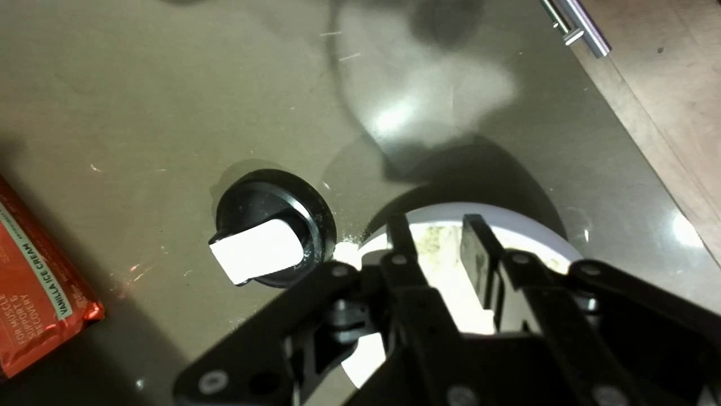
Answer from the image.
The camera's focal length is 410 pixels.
Q1. Between the spot at x=519, y=239 and the black lid at x=321, y=233, which is nearer the lens?
A1. I'd say the spot at x=519, y=239.

Q2. Quick one: depth of the spot at x=276, y=142?
A2. Depth: 0.299 m.

Q3. Roughly how far is the black lid at x=321, y=233 from the powder at x=440, y=243 in the actual scene?
A3. It comes to 0.107 m.

Q4. Which one's further back, the spot at x=605, y=371 or the powder at x=440, y=243?
A4. The powder at x=440, y=243, by depth.

Q5. Is the spot at x=235, y=63 more distant from the camera than 0.39 m? Write 1 for yes and 0 for no.
A5. 0

Q6. Judging from the image, how far is the spot at x=61, y=146 from the spot at x=276, y=142?
A6. It's about 0.224 m.

Q7. What is the depth value of the spot at x=554, y=323?
A7. It's 0.091 m away.

